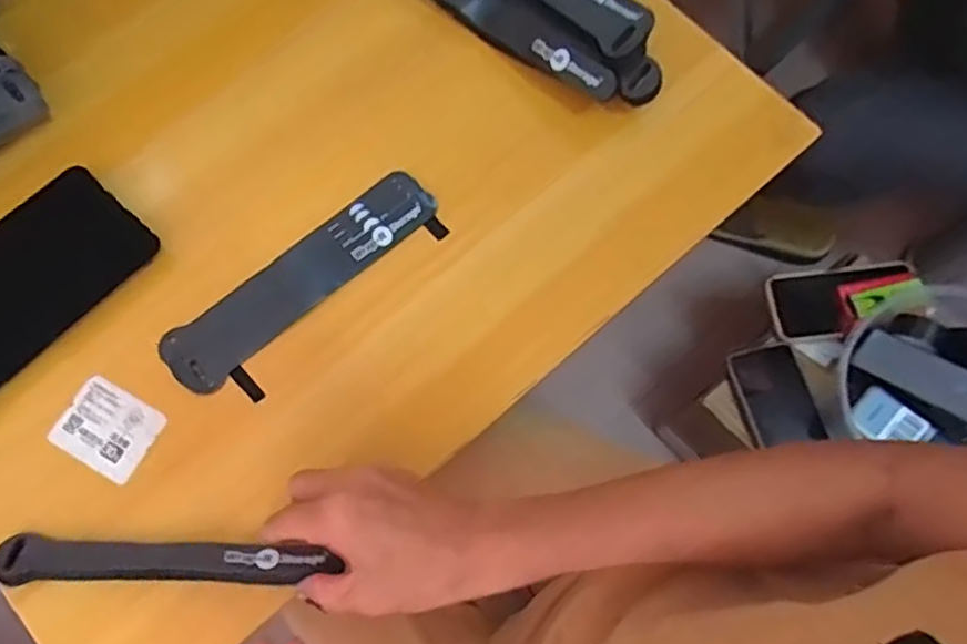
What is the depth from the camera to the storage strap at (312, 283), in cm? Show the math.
Edges: (171, 371), (431, 195)
True size across the line of sight ≈ 20.6 cm
Apparent size = √((431 - 171)² + (371 - 195)²) = 314 px
Focal length ≈ 700 px
Depth = focal length × true size / apparent size = 700 × 20.6 / 314 = 45.9 cm
